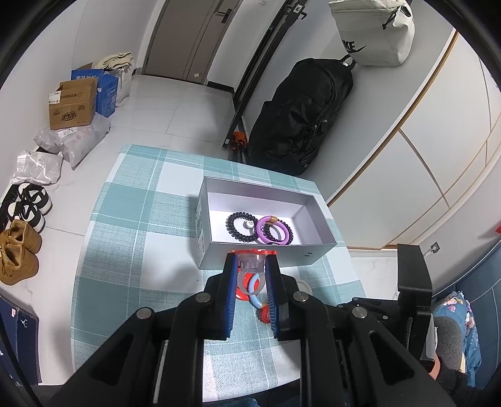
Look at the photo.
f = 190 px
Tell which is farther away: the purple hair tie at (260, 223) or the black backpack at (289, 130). the black backpack
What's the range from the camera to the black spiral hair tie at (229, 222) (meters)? 0.275 m
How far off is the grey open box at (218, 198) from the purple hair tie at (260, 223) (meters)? 0.069 m
